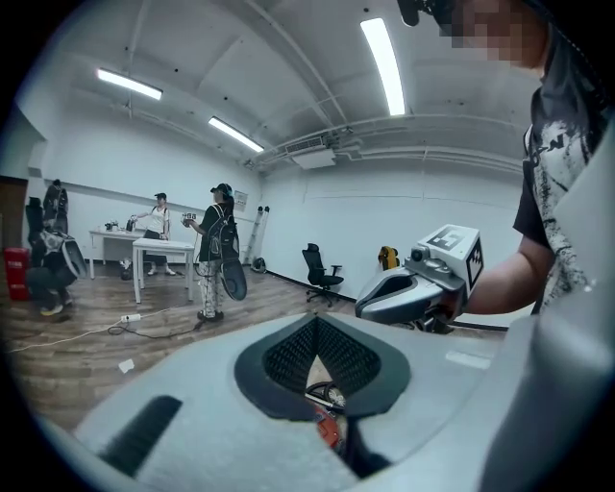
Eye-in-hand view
depth of point (424, 268)
[meters] Digits only.
=> 0.18
Estimate depth: point (286, 216). [meters] Digits only.
=> 3.99
Relative to the camera, is point (244, 232) farther off than point (406, 242)? Write 1 for yes and 0 for no.
=> 1
Give me the range from the camera to point (359, 264). [meters] Digits only.
=> 2.80
Need depth of point (196, 184) from the camera. [meters] Digits only.
=> 3.01
How far back from the lens is point (282, 120)? [meters] Digits only.
=> 2.53
